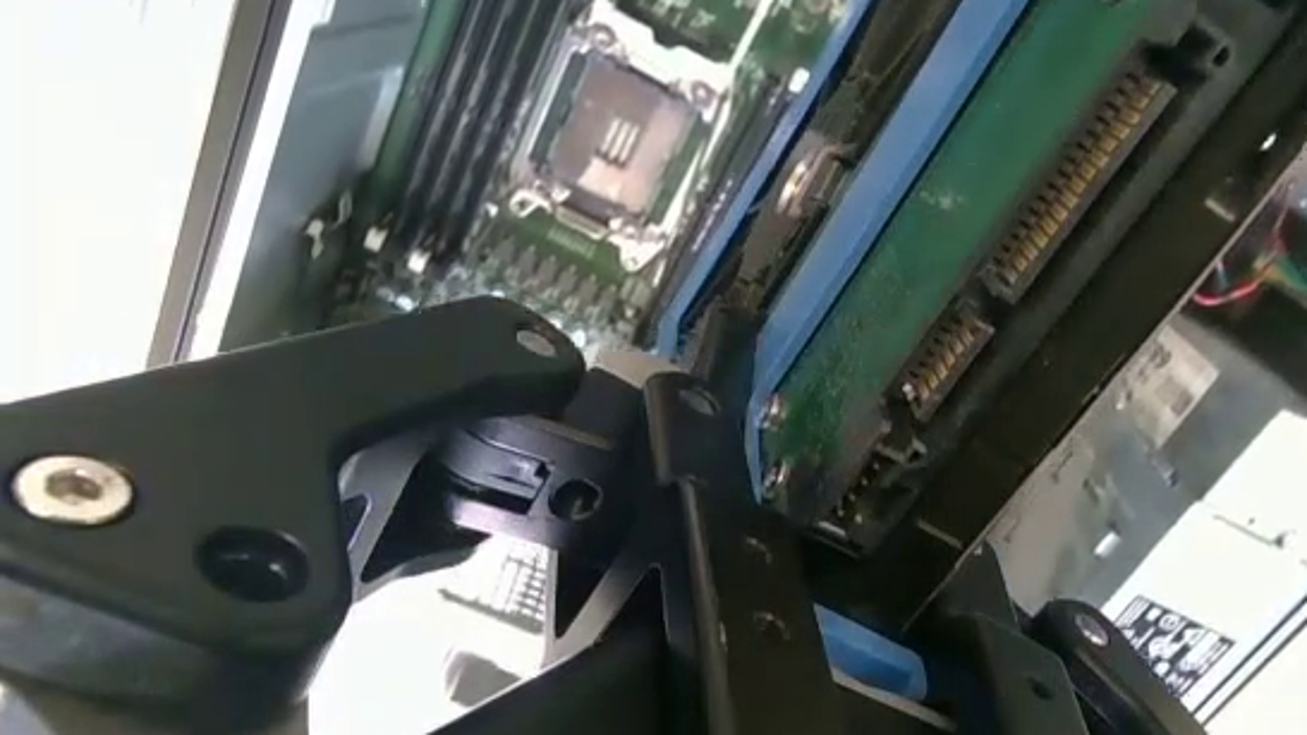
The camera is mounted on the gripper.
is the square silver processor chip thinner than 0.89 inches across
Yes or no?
no
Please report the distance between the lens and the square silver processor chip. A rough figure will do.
17 inches
